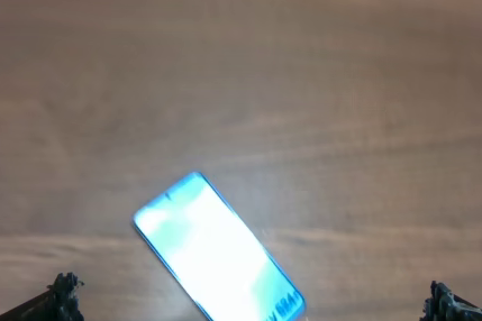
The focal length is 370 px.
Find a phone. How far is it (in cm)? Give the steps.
Position in the image: (211, 251)
Edges: (188, 292), (255, 238)
Apparent span = sqrt((255 - 188)^2 + (292 - 238)^2) = 86 px
Actual span ≈ 7.5 cm
Distance from the camera = focal length * actual span / apparent span = 370 * 7.5 / 86 = 32.3 cm
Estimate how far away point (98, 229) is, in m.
0.31
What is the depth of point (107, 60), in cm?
35.5
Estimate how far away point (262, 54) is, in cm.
40.5
